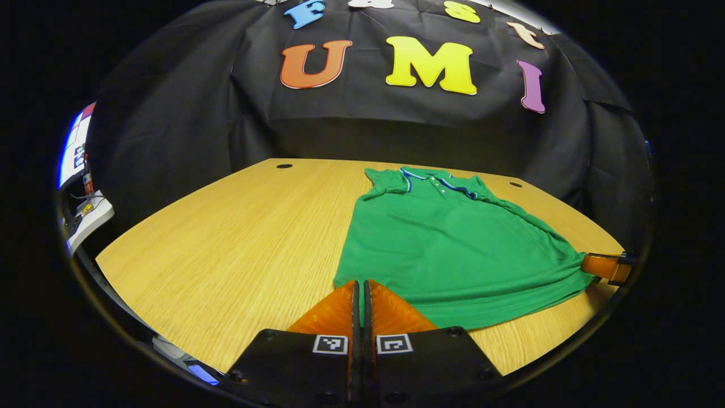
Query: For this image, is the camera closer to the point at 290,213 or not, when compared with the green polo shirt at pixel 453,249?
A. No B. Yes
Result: A
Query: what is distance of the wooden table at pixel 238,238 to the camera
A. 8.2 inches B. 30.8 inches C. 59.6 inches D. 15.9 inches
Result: A
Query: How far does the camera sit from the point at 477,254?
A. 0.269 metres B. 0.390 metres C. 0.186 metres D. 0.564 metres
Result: C
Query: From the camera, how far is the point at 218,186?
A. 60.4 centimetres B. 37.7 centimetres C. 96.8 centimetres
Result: B
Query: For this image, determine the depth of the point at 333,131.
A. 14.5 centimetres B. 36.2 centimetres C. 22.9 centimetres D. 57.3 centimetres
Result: D
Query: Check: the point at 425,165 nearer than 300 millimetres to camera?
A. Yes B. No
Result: B
